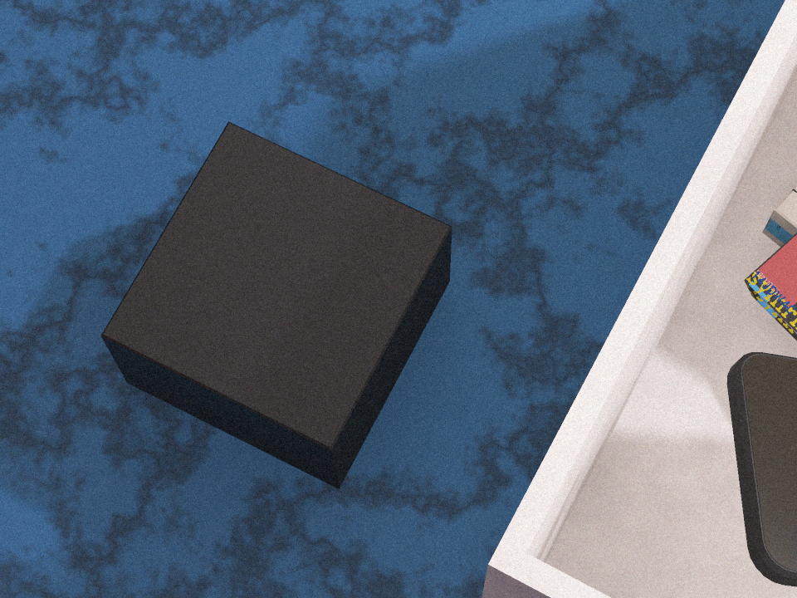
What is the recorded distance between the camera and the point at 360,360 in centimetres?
65.8

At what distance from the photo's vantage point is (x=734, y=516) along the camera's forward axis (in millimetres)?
699

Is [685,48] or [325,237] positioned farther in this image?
[685,48]

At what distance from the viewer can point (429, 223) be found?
2.220 feet

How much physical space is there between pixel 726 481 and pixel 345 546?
0.157 m

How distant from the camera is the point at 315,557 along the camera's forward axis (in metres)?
0.699

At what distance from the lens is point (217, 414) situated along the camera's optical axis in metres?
0.690

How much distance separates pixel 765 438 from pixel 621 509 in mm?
181

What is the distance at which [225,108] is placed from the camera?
766 millimetres

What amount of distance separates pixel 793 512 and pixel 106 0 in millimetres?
418

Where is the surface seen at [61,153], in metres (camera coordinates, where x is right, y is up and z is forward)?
(-0.148, 0.064, 0.760)

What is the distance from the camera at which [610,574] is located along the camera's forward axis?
0.692m

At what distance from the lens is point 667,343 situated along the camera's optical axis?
72.4 cm

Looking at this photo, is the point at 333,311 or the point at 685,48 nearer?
the point at 333,311

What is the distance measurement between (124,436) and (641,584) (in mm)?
220

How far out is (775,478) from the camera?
520 millimetres

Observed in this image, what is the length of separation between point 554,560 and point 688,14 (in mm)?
257

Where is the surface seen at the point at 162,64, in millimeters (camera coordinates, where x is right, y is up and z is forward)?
(-106, 105, 774)

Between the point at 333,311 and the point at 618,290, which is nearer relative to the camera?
the point at 333,311

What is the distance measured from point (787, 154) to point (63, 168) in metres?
0.316

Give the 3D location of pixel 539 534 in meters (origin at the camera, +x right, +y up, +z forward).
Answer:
(0.041, -0.068, 0.501)
